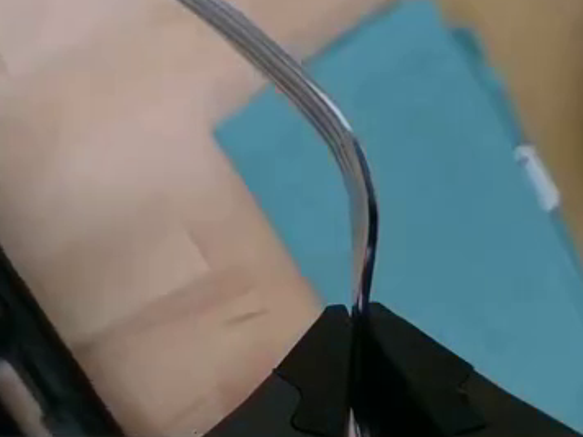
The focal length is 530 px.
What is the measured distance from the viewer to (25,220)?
288 mm

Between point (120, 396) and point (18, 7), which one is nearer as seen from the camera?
point (18, 7)

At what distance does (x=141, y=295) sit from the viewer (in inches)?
11.38

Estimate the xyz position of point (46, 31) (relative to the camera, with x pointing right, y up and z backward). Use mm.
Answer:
(-122, 93, -269)

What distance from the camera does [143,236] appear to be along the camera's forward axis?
283mm

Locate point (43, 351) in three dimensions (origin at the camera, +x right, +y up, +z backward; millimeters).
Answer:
(-132, -71, -283)

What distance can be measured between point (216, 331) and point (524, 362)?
0.161m

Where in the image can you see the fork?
(318, 100)

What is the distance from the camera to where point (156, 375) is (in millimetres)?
297

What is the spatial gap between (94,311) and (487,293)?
0.685ft

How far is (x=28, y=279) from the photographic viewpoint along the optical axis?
0.294 meters

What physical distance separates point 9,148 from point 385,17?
202 millimetres

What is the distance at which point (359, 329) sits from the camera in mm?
90

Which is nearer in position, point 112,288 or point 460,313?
point 460,313

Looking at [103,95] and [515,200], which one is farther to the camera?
[103,95]

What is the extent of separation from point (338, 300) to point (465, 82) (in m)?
0.120

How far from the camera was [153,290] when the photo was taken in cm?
28.8

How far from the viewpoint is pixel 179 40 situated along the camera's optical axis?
0.264 metres
